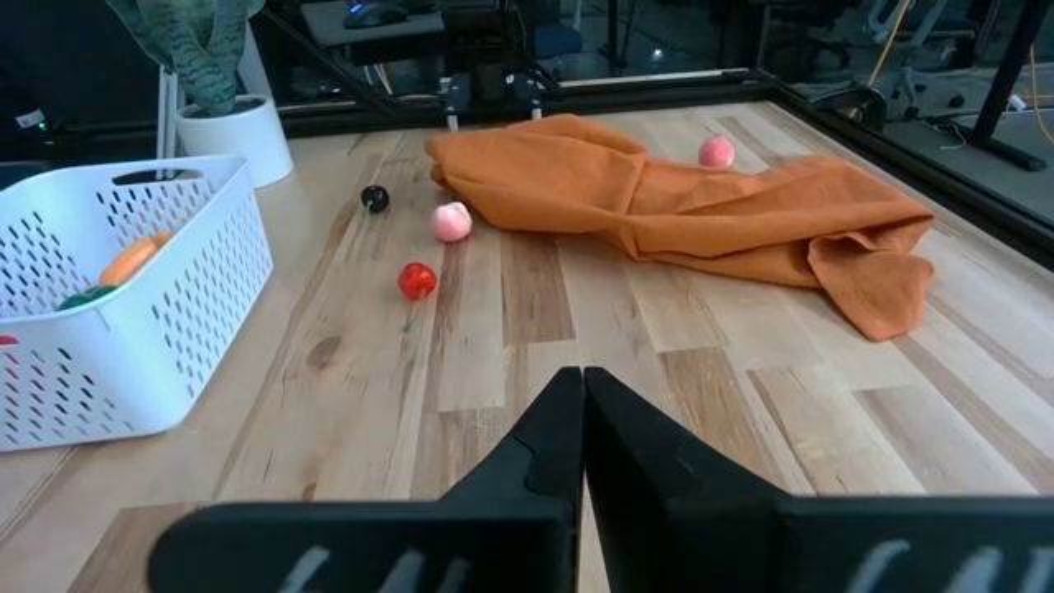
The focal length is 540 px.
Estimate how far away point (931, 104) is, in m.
3.60
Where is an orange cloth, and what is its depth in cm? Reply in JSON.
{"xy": [799, 224], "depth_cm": 34.8}
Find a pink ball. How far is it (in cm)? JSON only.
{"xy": [452, 219], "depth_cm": 42.6}
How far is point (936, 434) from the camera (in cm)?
25.3
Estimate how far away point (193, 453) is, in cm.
27.0
